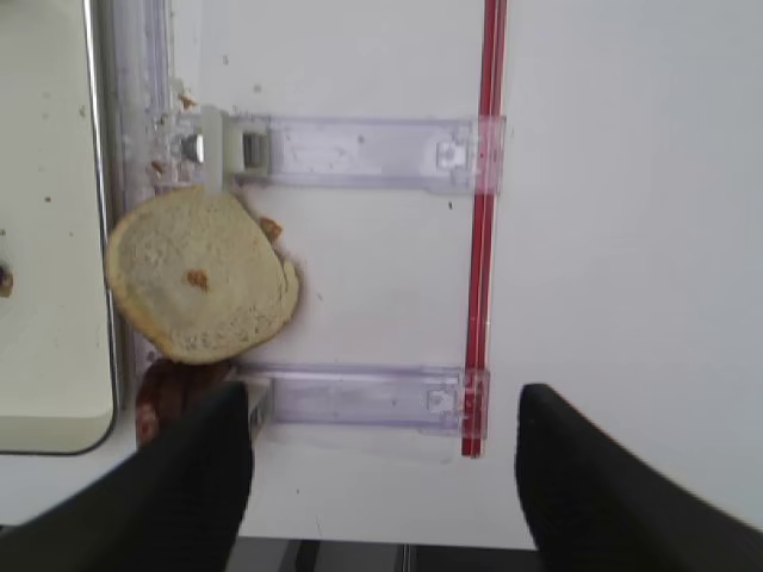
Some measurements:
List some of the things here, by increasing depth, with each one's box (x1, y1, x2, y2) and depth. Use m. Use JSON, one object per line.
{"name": "clear plastic rail", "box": [159, 106, 505, 195], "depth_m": 0.249}
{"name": "brown sausage", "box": [136, 359, 232, 446], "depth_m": 0.267}
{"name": "round flat bread", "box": [106, 187, 298, 363], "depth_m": 0.276}
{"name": "red strip", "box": [461, 0, 508, 458], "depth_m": 0.279}
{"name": "clear plastic rail", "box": [238, 365, 489, 439], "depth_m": 0.317}

